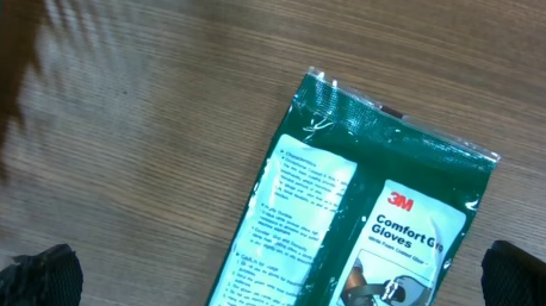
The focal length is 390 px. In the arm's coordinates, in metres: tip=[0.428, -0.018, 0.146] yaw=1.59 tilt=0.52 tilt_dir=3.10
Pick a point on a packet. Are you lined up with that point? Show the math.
Packet: at (370, 187)
Spot straight below the gripper: (271, 198)
Error right in the image ≈ 0.061 m
Error up in the image ≈ 0.007 m
Image right, in the arm's axes = (cos(yaw), sin(yaw)) = (cos(1.59), sin(1.59)) = (-0.019, 1.000)
Image up, in the arm's axes = (-sin(yaw), cos(yaw)) = (-1.000, -0.019)
Move = error right × image right + error up × image up = 0.061 × (-0.019, 1.000) + 0.007 × (-1.000, -0.019) = (-0.008, 0.061) m
Target = tip + move = (0.428, -0.018) + (-0.008, 0.061) = (0.420, 0.043) m
Length of the move = √((-0.008)² + 0.061²) = 0.062 m
Lined up (within 0.02 m)? 0.062 ≥ 0.02, so no
